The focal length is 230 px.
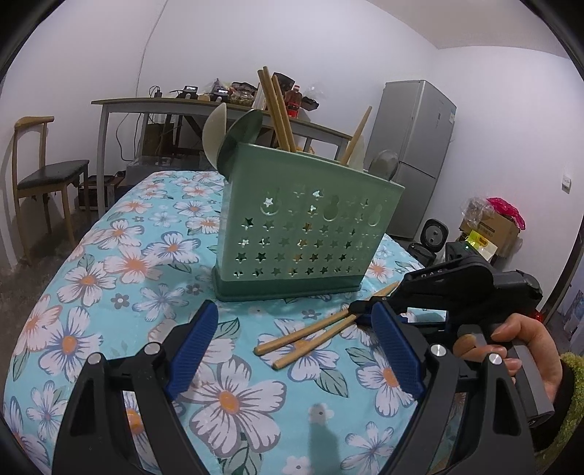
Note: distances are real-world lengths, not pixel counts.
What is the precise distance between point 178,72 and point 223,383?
7.807 ft

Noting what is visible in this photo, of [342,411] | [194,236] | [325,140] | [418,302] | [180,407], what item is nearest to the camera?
[180,407]

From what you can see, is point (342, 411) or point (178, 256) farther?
point (178, 256)

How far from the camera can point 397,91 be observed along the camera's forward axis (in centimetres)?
169.9

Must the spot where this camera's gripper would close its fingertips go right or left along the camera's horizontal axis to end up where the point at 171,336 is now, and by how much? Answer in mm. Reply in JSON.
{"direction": "left", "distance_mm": 50}

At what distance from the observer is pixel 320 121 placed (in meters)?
2.001

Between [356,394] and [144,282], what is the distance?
0.684 feet

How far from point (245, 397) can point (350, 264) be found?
18.0 centimetres

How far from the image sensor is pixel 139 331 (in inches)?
5.28

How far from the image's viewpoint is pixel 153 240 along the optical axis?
0.239 m

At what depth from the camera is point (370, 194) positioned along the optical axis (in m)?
0.206

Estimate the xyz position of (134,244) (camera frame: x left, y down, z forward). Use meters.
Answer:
(0.187, -0.002, 0.219)

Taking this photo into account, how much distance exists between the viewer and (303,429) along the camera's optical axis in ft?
0.349

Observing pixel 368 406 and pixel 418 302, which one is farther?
pixel 418 302

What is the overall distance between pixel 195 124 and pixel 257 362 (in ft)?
6.022

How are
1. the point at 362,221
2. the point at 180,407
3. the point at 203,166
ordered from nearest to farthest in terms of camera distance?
the point at 180,407 < the point at 362,221 < the point at 203,166

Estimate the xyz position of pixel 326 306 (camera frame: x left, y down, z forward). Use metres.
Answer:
(-0.037, 0.063, 0.230)

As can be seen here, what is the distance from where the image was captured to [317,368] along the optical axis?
15.5 cm

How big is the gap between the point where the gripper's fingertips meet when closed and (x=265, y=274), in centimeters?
8.2

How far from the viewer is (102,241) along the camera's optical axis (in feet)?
0.649

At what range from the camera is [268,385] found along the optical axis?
0.133 meters

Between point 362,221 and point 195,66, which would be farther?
point 195,66

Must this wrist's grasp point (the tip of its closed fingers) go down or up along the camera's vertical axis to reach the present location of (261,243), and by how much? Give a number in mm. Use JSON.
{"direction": "up", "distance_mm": 37}

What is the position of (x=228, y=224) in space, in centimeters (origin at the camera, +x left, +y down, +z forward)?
(5.0, -1.7, 17.1)

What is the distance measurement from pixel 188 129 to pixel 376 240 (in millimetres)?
1926

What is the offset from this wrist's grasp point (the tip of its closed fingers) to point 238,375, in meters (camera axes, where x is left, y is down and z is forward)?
(0.037, 0.054, 0.003)

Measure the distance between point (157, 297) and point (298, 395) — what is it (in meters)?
0.143
